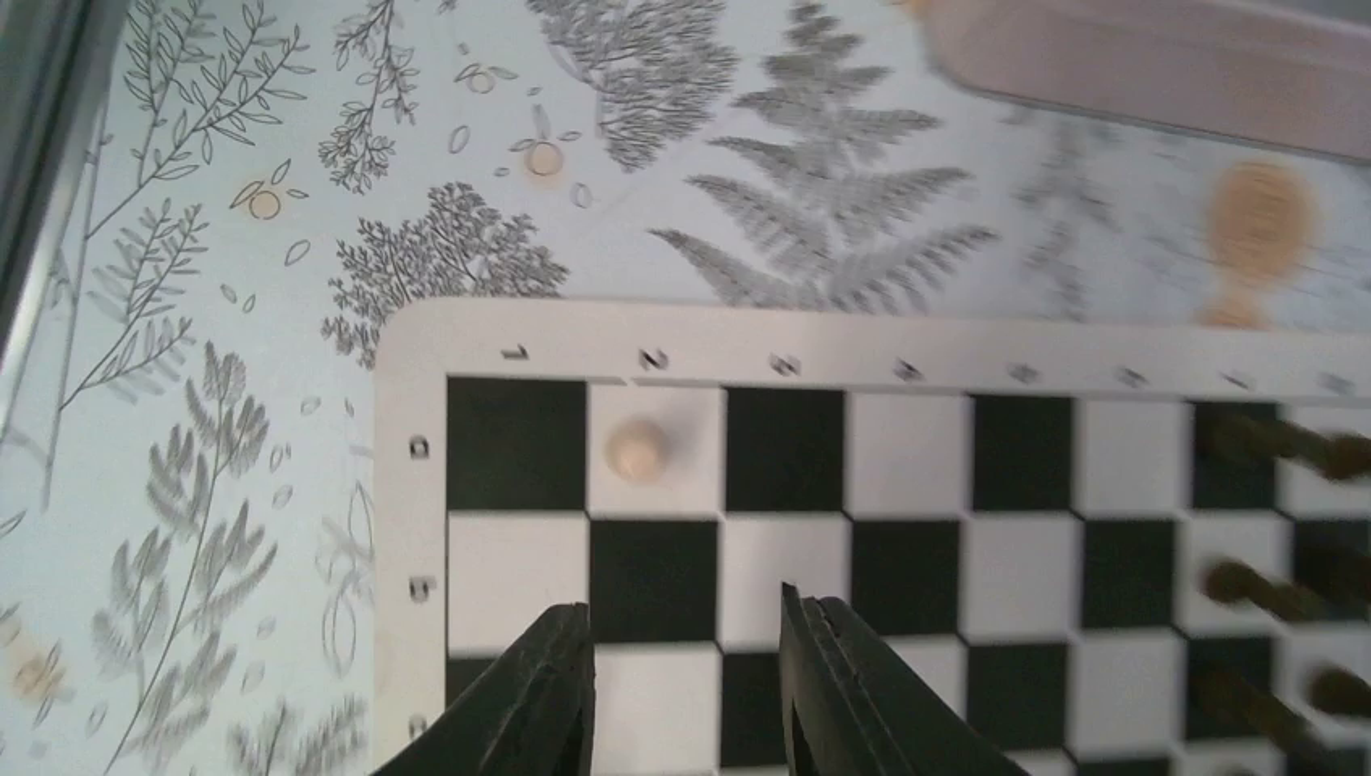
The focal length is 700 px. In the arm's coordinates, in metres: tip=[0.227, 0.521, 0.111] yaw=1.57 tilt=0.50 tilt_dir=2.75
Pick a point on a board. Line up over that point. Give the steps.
Board: at (949, 469)
Going straight down, the gripper lands at: (635, 525)
Offset right in the picture ~ 0.093 m
Offset up in the picture ~ 0.012 m
Picture right, in the arm's axes = (cos(yaw), sin(yaw)) = (cos(1.57), sin(1.57)) = (0.001, 1.000)
Picture up, in the arm's axes = (-sin(yaw), cos(yaw)) = (-1.000, 0.001)
Move = offset right * picture right + offset up * picture up = 0.093 * (0.001, 1.000) + 0.012 * (-1.000, 0.001) = (-0.012, 0.093) m
Target = tip + move = (0.227, 0.521) + (-0.012, 0.093) = (0.215, 0.614) m
Distance to move = sqrt((-0.012)**2 + 0.093**2) = 0.094 m
Lined up already (within 0.02 m)? 0.094 >= 0.02, so no
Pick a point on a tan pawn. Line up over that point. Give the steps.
Tan pawn: at (636, 448)
Going straight down, the gripper lands at: (635, 525)
Offset right in the picture ~ 0.000 m
Offset up in the picture ~ 0.021 m
Picture right, in the arm's axes = (cos(yaw), sin(yaw)) = (cos(1.57), sin(1.57)) = (0.001, 1.000)
Picture up, in the arm's axes = (-sin(yaw), cos(yaw)) = (-1.000, 0.001)
Move = offset right * picture right + offset up * picture up = 0.000 * (0.001, 1.000) + 0.021 * (-1.000, 0.001) = (-0.021, 0.000) m
Target = tip + move = (0.227, 0.521) + (-0.021, 0.000) = (0.206, 0.521) m
Distance to move = sqrt((-0.021)**2 + 0.000**2) = 0.021 m
Lined up already (within 0.02 m)? 0.021 >= 0.02, so no
